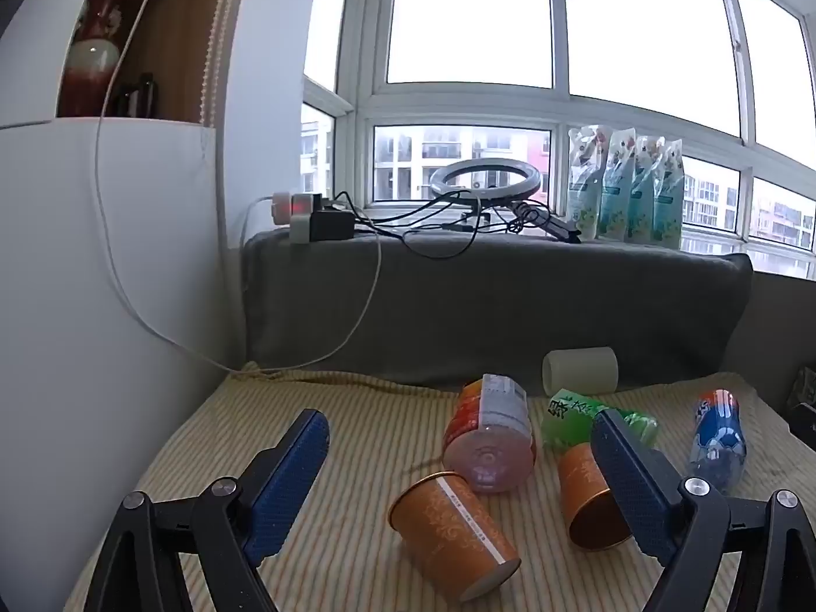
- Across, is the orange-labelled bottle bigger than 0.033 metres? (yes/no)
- Yes
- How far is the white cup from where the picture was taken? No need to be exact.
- 0.46 metres
